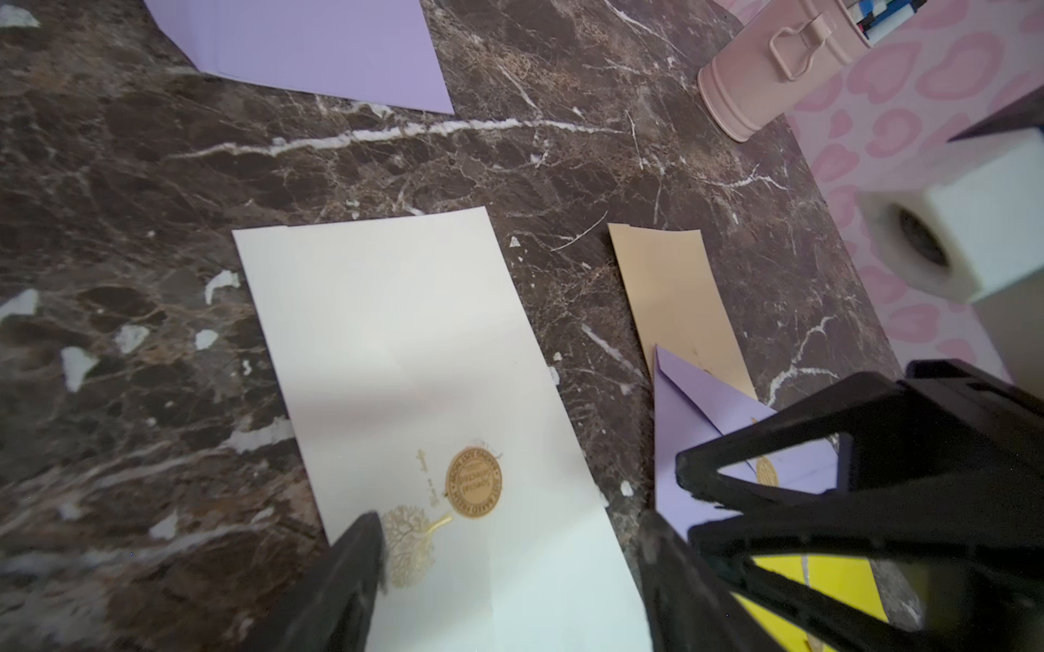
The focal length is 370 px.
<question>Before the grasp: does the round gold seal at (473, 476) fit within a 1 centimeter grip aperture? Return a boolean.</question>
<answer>false</answer>
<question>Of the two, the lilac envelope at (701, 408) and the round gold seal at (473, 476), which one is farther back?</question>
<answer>the lilac envelope</answer>
